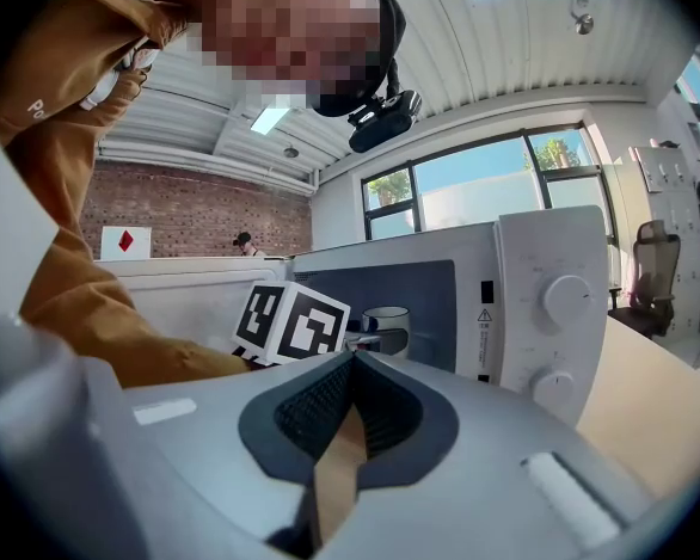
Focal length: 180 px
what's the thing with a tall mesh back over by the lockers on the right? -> it's an office chair.
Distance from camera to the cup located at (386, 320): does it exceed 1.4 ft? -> no
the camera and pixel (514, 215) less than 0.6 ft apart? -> yes
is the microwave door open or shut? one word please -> open
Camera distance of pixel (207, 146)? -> 6.3 ft
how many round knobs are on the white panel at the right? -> two knobs
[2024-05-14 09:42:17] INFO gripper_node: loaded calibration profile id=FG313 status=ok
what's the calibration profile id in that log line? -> the calibration profile id is FG313.
